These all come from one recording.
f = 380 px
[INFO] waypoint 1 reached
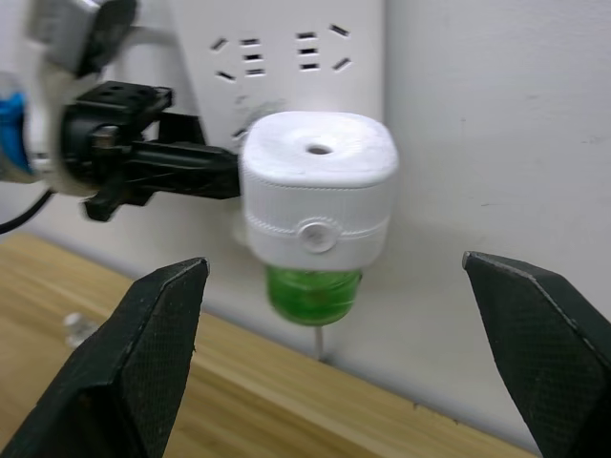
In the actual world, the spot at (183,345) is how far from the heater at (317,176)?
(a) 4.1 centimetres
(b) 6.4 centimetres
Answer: (b)
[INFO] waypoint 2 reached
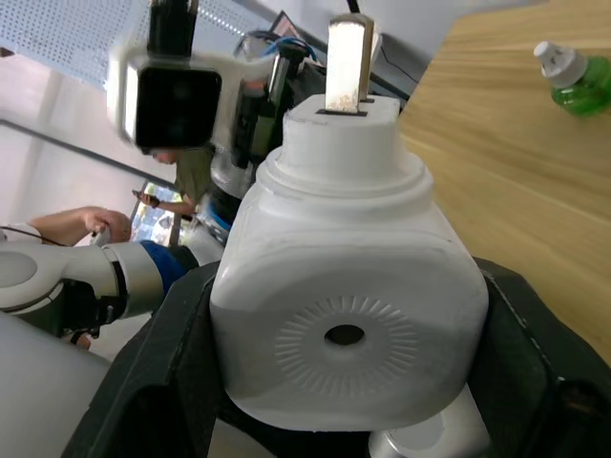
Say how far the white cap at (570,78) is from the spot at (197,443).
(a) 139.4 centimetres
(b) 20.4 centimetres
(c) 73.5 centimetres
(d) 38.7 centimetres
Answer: (d)
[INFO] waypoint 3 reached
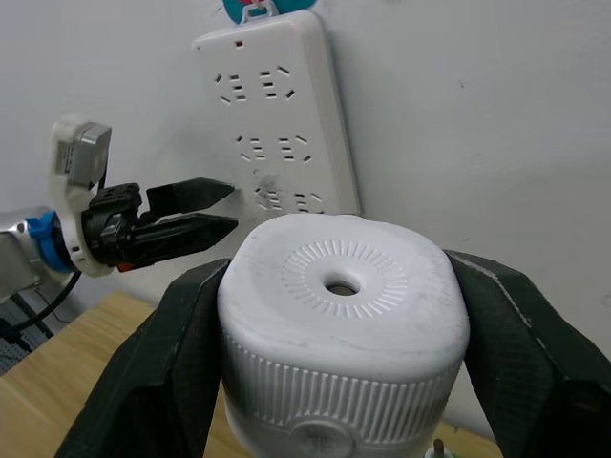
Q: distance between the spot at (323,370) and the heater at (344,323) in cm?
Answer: 1.0 centimetres
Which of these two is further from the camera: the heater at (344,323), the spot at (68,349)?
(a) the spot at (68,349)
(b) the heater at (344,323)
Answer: (a)
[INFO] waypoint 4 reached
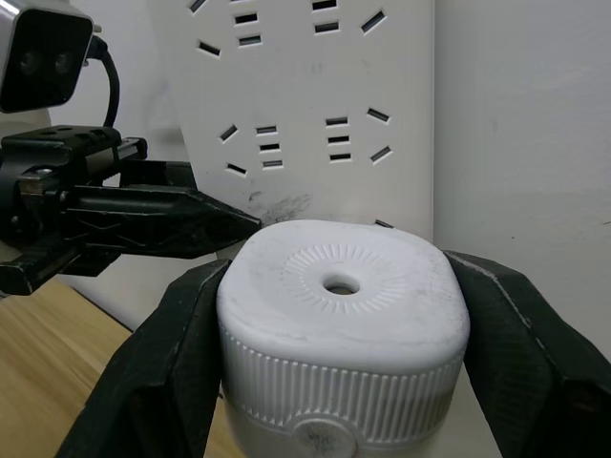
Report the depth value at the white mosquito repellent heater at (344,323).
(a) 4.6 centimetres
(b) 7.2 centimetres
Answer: (b)
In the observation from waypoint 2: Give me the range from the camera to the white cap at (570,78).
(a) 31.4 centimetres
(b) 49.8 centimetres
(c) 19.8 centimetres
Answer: (a)
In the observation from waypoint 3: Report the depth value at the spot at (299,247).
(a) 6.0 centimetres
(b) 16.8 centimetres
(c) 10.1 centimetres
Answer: (c)
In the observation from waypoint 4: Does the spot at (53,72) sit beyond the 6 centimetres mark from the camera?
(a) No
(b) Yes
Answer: (b)
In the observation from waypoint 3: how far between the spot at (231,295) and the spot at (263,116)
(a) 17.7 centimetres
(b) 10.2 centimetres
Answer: (a)
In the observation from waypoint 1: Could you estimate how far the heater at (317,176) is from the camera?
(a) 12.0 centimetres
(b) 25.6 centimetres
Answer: (a)
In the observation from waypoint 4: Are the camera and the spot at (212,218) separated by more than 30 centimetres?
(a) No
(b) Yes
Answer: (a)
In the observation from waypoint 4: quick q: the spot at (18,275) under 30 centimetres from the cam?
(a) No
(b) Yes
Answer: (b)
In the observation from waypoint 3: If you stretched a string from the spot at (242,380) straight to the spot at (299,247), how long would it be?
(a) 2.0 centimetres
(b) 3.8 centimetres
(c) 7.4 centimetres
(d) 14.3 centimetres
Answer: (b)
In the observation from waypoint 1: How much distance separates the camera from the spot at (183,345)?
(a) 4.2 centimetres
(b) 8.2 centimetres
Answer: (b)
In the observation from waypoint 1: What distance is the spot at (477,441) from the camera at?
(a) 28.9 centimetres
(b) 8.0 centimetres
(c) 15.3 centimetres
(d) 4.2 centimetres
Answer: (a)
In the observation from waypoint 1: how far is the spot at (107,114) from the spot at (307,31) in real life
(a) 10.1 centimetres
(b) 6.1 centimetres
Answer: (a)
